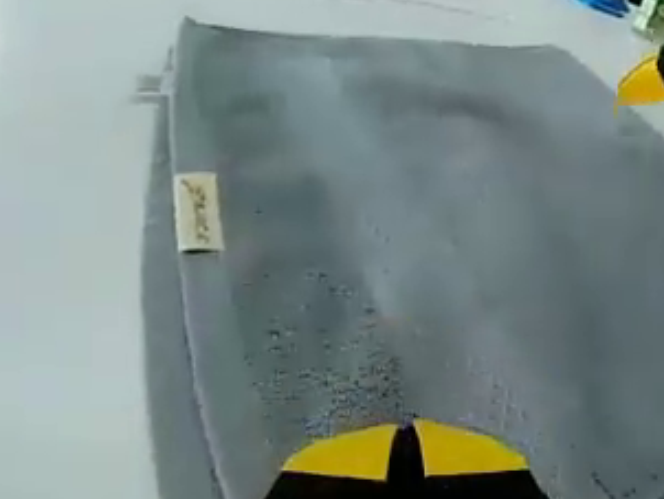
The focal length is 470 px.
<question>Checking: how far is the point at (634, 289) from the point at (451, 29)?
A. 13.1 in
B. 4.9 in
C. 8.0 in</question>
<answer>A</answer>
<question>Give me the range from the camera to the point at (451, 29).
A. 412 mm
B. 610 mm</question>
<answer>A</answer>
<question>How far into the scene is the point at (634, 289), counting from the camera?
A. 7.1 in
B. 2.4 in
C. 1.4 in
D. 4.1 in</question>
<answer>A</answer>
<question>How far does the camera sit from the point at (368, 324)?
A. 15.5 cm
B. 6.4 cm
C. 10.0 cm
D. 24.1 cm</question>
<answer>A</answer>
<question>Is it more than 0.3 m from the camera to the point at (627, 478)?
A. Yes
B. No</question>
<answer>B</answer>
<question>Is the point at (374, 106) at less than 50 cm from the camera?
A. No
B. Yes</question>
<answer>B</answer>
